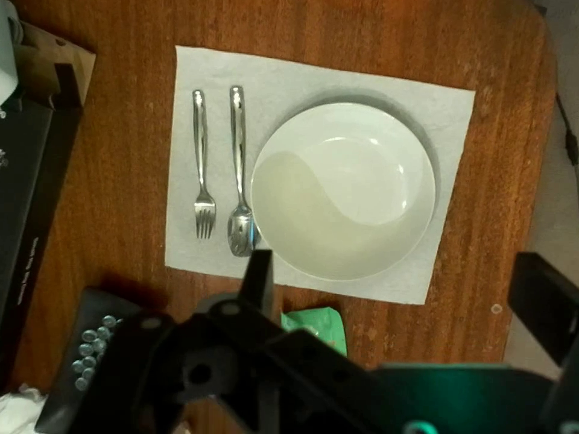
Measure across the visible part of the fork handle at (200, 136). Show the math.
Actual span ≈ 11.8 cm
Endpoints: (198, 90), (203, 188)
Apparent span = √((203 − 198)² + (188 − 90)²) = 98 px
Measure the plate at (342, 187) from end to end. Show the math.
Actual span ≈ 21.6 cm
Endpoints: (251, 191), (435, 191)
Apparent span = 435 − 251 = 184 px
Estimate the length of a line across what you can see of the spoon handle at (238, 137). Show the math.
Actual span ≈ 14.1 cm
Endpoints: (236, 86), (241, 203)
Apparent span = √((241 − 236)² + (203 − 86)²) = 117 px
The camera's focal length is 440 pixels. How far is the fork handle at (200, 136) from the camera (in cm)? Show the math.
Distance = focal length × actual span ÷ apparent span = 440 × 11.8 ÷ 98 = 53.0 cm
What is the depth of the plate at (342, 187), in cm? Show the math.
Distance = focal length × actual span ÷ apparent span = 440 × 21.6 ÷ 184 = 51.7 cm
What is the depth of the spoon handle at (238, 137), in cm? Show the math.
Distance = focal length × actual span ÷ apparent span = 440 × 14.1 ÷ 117 = 53.0 cm
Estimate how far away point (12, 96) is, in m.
0.453
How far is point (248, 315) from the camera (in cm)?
11.2
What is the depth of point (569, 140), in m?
1.238
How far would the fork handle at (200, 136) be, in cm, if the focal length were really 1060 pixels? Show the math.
Distance = focal length × actual span ÷ apparent span = 1060 × 11.8 ÷ 98 = 127.6 cm
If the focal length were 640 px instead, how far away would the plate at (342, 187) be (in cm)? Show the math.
Distance = focal length × actual span ÷ apparent span = 640 × 21.6 ÷ 184 = 75.1 cm
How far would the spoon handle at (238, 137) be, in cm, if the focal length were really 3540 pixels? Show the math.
Distance = focal length × actual span ÷ apparent span = 3540 × 14.1 ÷ 117 = 426.6 cm
